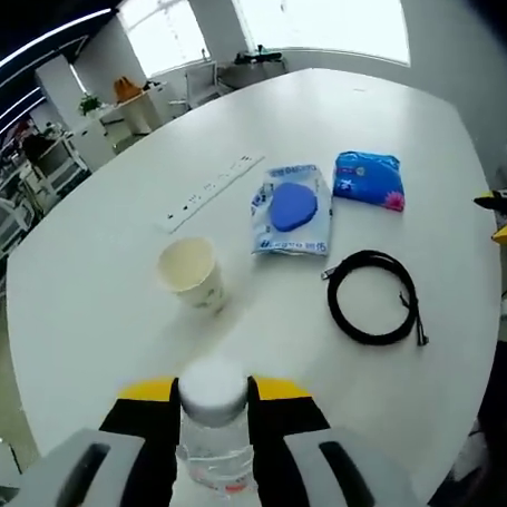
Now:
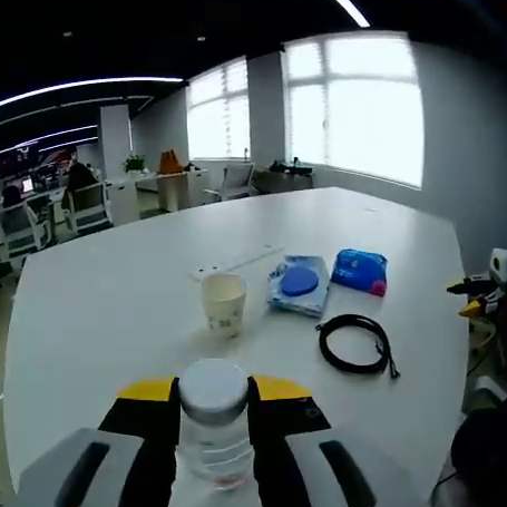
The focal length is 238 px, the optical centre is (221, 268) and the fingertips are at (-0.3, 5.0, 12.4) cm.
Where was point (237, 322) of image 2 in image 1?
[218, 297]
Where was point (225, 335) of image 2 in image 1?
[209, 312]
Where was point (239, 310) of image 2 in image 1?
[215, 284]
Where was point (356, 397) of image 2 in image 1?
[376, 374]
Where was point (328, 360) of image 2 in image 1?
[340, 326]
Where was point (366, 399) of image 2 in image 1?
[387, 376]
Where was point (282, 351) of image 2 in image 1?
[284, 319]
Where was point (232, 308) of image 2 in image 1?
[205, 288]
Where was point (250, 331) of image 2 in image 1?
[239, 296]
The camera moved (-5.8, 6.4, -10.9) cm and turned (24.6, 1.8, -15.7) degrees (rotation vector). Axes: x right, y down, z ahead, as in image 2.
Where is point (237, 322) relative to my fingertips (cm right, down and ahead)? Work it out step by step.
Same point in image 1: (218, 297)
Lens distortion: small
With the camera's turn undone = (218, 297) rotated by (-24.6, -1.8, 15.7) degrees = (185, 409)
Disparity in y = 409 − 322 = 87 px
Pixels from centre = 409 − 268 = 141 px
Depth = (focal length × move down − pixels from centre × move ahead) / disparity = (238 × 6.4 − 141 × (-10.9)) / 87 = (1523.2 − (-1536.9)) / 87 = 3060.1 / 87 = 35.2 cm
Right of the camera ≈ 2.5 cm
Down from the camera ≈ 8.2 cm
From the fingertips = (right, down, depth) − fingertips = (2.5, 8.2, 35.2) − (-0.3, 5.0, 12.4) = (2.8, 3.2, 22.8) cm
Between the fingers? no
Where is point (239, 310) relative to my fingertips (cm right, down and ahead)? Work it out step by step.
Same point in image 1: (215, 284)
Lens distortion: small
With the camera's turn undone = (215, 284) rotated by (-24.6, -1.8, 15.7) degrees = (186, 392)
Disparity in y = 392 − 310 = 82 px
Pixels from centre = 392 − 268 = 124 px
Depth = (focal length × move down − pixels from centre × move ahead) / disparity = (238 × 6.4 − 124 × (-10.9)) / 82 = (1523.2 − (-1351.6)) / 82 = 2874.8 / 82 = 35.1 cm
Right of the camera = (x − centre x) × depth / focal length = (239 − 221) × 35.1 / 238 = 2.7 cm
Down from the camera = (y − centre y) × depth / focal length = (310 − 268) × 35.1 / 238 = 6.2 cm
From the fingertips = (right, down, depth) − fingertips = (2.7, 6.2, 35.1) − (-0.3, 5.0, 12.4) = (3.0, 1.2, 22.7) cm
Between the fingers? no
